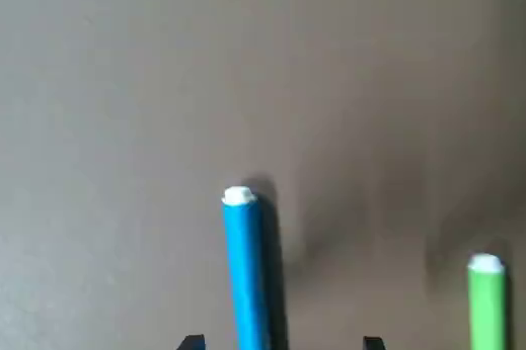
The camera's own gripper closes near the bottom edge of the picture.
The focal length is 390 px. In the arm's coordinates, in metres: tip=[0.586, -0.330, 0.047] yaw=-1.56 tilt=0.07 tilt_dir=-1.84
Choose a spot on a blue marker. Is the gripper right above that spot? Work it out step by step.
Blue marker: at (247, 290)
Spot straight below the gripper: (285, 312)
Offset right in the image: about -0.017 m
Offset up in the image: about 0.015 m
Image right, in the arm's axes = (cos(yaw), sin(yaw)) = (cos(-1.56), sin(-1.56)) = (0.011, -1.000)
Image up, in the arm's axes = (-sin(yaw), cos(yaw)) = (1.000, 0.011)
Move = offset right * image right + offset up * image up = -0.017 * (0.011, -1.000) + 0.015 * (1.000, 0.011) = (0.015, 0.017) m
Goal = tip + move = (0.586, -0.330) + (0.015, 0.017) = (0.601, -0.313) m
Length of the move = sqrt(0.015^2 + 0.017^2) = 0.023 m
Lined up (within 0.02 m)? 0.023 >= 0.02, so no
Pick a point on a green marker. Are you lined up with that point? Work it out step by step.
Green marker: at (487, 332)
Spot straight below the gripper: (285, 312)
Offset right in the image: about 0.099 m
Offset up in the image: about -0.010 m
Image right, in the arm's axes = (cos(yaw), sin(yaw)) = (cos(-1.56), sin(-1.56)) = (0.011, -1.000)
Image up, in the arm's axes = (-sin(yaw), cos(yaw)) = (1.000, 0.011)
Move = offset right * image right + offset up * image up = 0.099 * (0.011, -1.000) + (-0.010) * (1.000, 0.011) = (-0.009, -0.099) m
Goal = tip + move = (0.586, -0.330) + (-0.009, -0.099) = (0.577, -0.429) m
Length of the move = sqrt((-0.009)^2 + (-0.099)^2) = 0.099 m
Lined up (within 0.02 m)? 0.099 >= 0.02, so no
